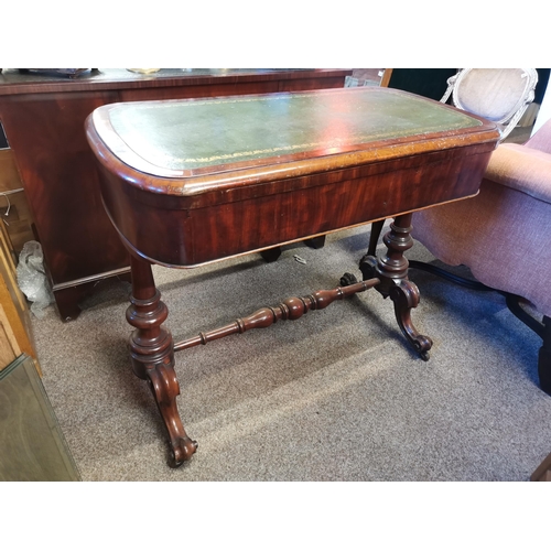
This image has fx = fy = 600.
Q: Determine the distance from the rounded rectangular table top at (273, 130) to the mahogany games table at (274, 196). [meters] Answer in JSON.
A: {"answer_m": 0.20}
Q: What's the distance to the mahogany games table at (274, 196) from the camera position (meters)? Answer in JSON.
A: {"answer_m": 1.16}
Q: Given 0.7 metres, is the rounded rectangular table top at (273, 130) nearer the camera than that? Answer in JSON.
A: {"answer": false}
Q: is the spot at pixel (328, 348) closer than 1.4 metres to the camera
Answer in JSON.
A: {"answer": false}
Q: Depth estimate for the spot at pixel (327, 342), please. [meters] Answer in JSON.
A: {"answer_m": 1.84}
